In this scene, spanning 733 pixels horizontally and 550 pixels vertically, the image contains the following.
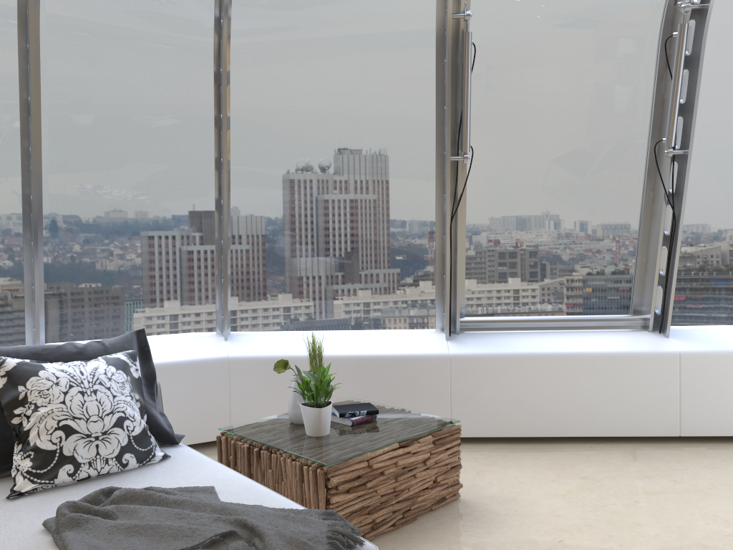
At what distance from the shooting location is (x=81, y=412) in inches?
99.9

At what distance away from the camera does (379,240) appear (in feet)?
15.4

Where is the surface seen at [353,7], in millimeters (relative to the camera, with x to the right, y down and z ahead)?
(-86, -1739, 4128)

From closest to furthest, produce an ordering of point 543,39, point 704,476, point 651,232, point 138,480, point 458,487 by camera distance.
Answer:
point 138,480
point 458,487
point 704,476
point 543,39
point 651,232

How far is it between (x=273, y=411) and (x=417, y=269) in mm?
1466

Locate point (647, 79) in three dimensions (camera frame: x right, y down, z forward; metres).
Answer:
(1.88, -1.31, 4.25)

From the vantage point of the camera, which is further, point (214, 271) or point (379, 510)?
point (214, 271)

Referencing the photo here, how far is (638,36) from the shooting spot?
164 inches

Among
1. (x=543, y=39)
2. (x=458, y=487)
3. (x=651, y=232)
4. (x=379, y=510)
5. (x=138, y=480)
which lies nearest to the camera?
(x=138, y=480)

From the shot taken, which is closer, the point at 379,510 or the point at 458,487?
the point at 379,510

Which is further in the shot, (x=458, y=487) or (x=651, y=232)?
(x=651, y=232)

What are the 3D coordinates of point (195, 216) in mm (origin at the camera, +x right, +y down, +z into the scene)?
(-1233, -421, 4584)

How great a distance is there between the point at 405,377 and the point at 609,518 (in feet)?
5.36

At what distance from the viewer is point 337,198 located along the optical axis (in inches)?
181

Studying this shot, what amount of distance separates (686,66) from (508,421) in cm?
260

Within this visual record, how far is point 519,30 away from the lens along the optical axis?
4172 millimetres

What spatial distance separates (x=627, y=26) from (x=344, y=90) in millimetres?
1896

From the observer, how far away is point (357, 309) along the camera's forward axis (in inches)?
191

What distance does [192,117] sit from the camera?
172 inches

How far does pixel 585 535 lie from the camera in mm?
2953

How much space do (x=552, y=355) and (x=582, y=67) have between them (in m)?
1.94

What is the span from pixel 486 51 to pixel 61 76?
271cm

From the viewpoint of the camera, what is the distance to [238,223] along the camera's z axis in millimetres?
4688
